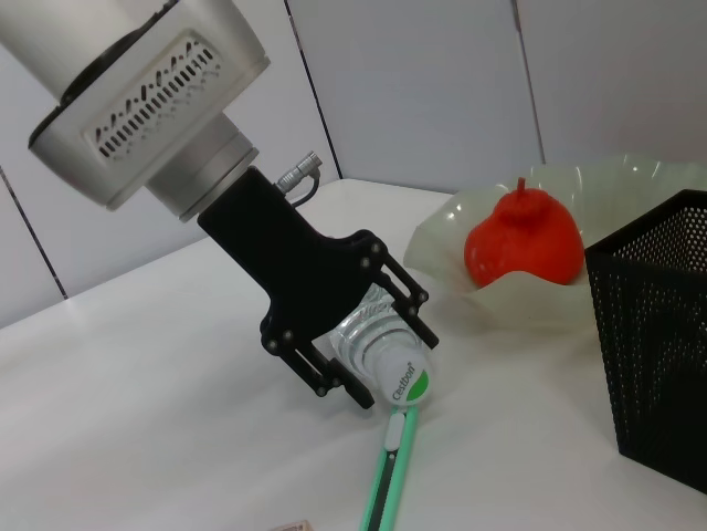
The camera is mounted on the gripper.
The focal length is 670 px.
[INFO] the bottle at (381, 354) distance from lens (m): 0.387
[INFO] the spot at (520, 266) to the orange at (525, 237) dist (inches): 0.8
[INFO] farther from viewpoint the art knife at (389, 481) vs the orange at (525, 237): orange
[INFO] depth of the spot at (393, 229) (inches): 28.3
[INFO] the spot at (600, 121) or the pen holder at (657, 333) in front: pen holder at (657, 333)
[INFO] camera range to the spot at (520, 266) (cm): 47.1
